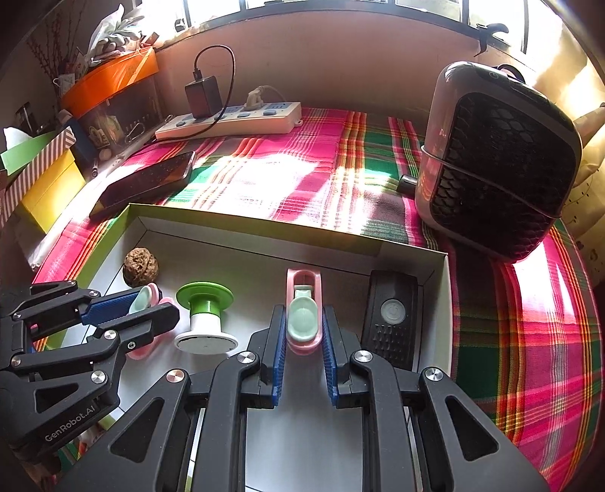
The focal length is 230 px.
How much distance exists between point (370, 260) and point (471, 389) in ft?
0.343

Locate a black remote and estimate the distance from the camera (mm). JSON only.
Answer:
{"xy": [391, 314], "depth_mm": 104}

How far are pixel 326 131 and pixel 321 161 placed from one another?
8.1cm

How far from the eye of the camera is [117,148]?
353 millimetres

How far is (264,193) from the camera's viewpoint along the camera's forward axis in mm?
202

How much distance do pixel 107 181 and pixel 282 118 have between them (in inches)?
12.22

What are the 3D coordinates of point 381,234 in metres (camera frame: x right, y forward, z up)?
(0.060, 0.165, 0.014)

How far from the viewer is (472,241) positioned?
0.445 ft

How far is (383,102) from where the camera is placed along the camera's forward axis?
337 mm

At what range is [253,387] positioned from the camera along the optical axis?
67 millimetres

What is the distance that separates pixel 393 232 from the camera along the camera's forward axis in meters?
0.166

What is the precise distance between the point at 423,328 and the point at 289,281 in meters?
0.081

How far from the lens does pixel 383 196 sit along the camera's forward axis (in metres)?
0.191

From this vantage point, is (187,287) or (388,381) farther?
(187,287)

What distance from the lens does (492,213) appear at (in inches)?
4.41

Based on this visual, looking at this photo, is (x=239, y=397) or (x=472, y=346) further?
(x=472, y=346)

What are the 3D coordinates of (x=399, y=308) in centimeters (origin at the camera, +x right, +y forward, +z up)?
(4.8, 10.5, -2.7)

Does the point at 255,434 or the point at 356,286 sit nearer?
the point at 255,434
